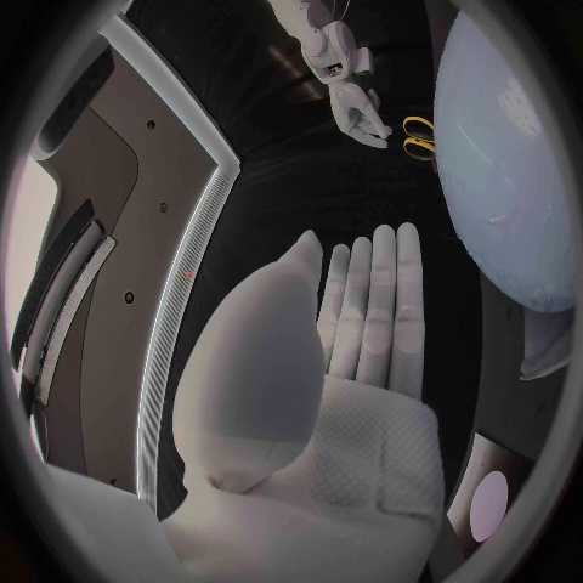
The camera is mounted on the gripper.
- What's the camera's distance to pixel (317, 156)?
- Estimated at 38.2 in.
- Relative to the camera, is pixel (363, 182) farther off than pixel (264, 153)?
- No
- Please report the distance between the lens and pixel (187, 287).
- It's roughly 45.5 in from the lens.
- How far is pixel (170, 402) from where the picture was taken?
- Roughly 38.4 in.
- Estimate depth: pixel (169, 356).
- That's 41.9 in.
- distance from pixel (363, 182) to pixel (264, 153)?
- Looks like 37.3 in.
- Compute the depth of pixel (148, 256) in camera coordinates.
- That's 35.3 in.
